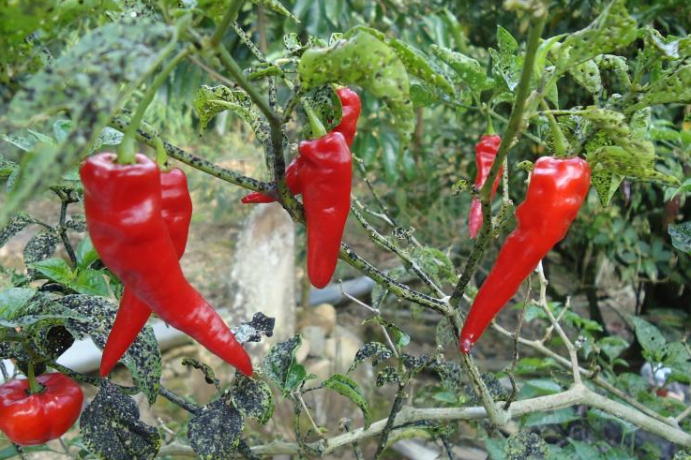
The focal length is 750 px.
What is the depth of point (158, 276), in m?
0.337
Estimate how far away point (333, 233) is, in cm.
35.9
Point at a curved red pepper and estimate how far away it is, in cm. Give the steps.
Pixel: (150, 251)
Edge pixels: (88, 158), (246, 374)
Span in pixels = √((246 - 88)² + (374 - 158)²) = 268 px
True span ≈ 11.3 cm
Depth = focal length × true span / span in pixels = 750 × 11.3 / 268 = 31.6 cm
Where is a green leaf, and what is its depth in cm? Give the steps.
Pixel: (91, 92)
Edge pixels: (1, 215), (137, 21)
Span in pixels = √((137 - 1)² + (215 - 21)²) = 237 px
True span ≈ 7.5 cm
Depth = focal length × true span / span in pixels = 750 × 7.5 / 237 = 23.7 cm
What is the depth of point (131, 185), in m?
0.300
